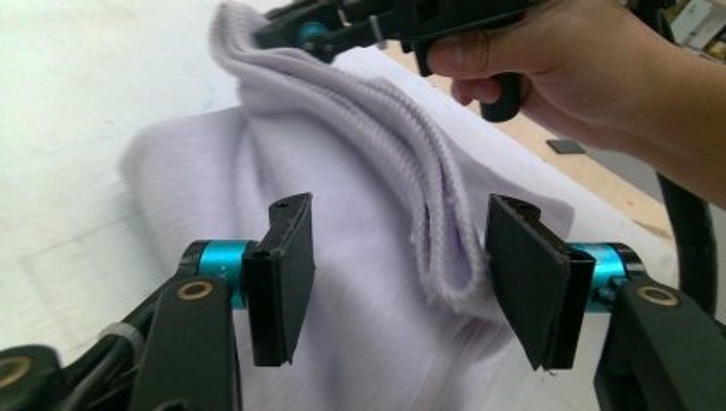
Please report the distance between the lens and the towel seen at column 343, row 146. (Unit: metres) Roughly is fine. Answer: 0.15 meters.
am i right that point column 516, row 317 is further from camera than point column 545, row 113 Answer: No.
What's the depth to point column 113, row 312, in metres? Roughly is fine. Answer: 0.15 meters.
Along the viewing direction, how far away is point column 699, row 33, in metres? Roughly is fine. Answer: 2.80 meters.
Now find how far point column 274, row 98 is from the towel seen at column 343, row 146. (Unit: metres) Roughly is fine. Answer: 0.04 meters.
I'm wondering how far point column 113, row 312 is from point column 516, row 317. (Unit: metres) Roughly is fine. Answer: 0.15 meters.
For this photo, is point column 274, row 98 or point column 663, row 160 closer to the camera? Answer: Point column 274, row 98.
